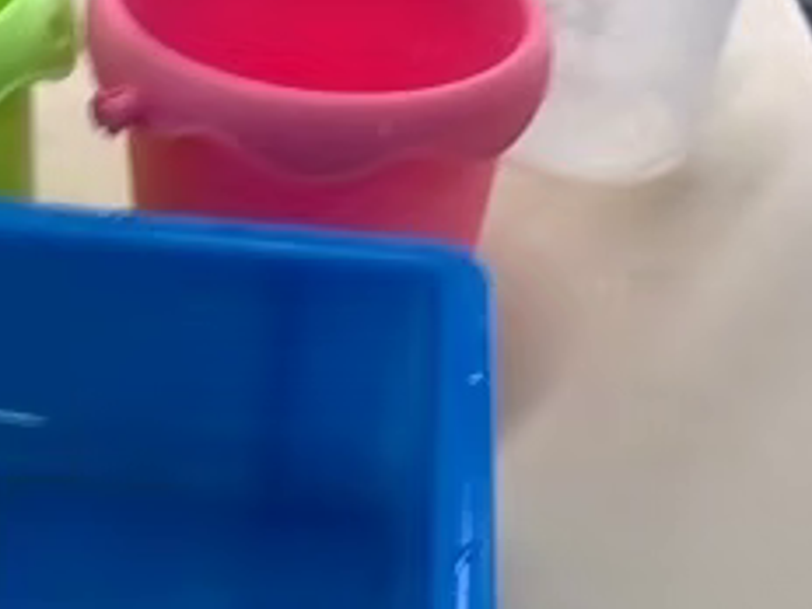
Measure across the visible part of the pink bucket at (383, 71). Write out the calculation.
Real size ≈ 10.4 cm
Edge pixels: (88, 40), (544, 89)
Apparent size = √((544 − 88)² + (89 − 40)²) = 459 px
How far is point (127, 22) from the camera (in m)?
0.30
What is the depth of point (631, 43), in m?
0.42
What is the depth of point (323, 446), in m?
0.29
